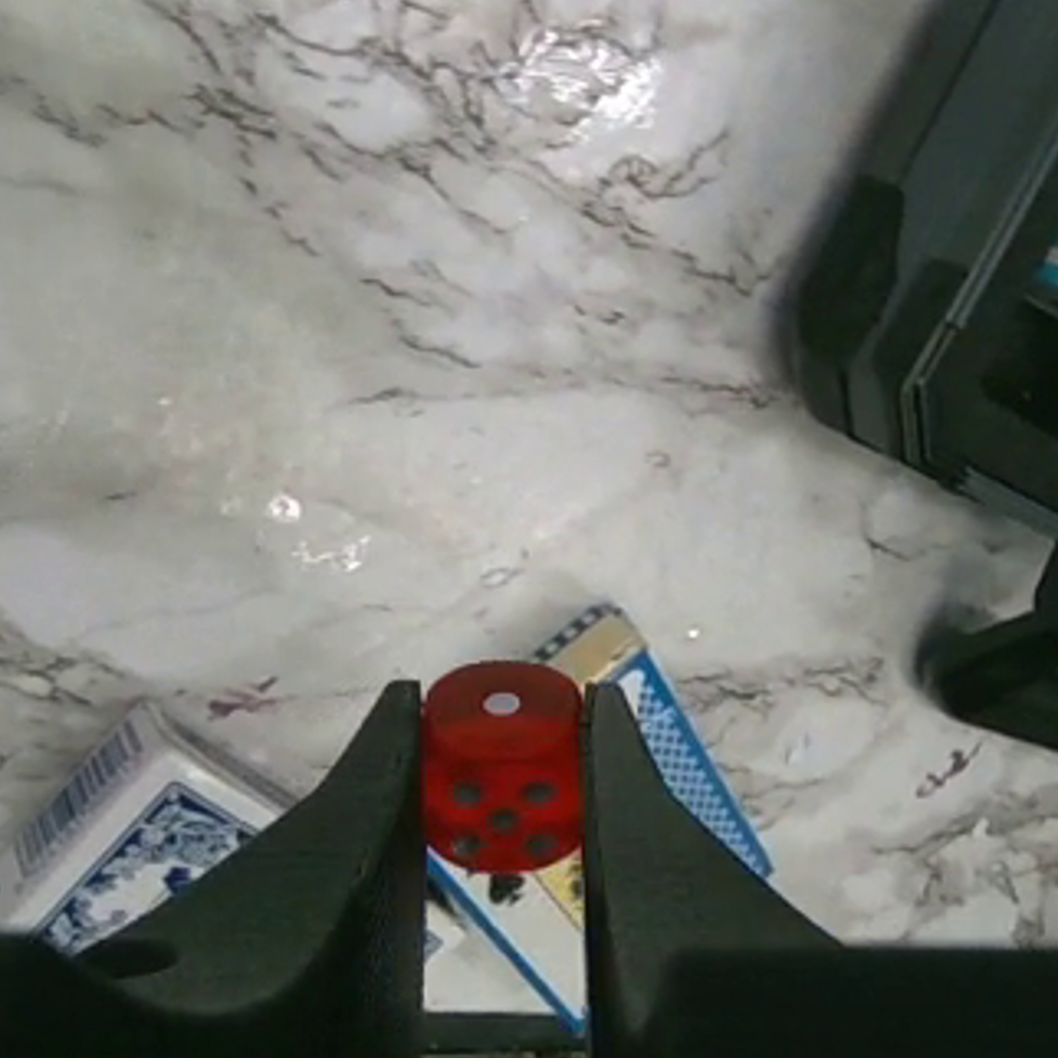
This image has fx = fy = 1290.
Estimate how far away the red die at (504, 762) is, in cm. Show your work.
Physical span ~ 2.2 cm
Edges: (504, 665), (504, 872)
Apparent span = 872 - 665 = 207 px
Distance = focal length * physical span / apparent span = 1290 * 2.2 / 207 = 13.7 cm
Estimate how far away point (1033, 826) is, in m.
0.42
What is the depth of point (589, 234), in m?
0.26
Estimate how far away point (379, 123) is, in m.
0.23
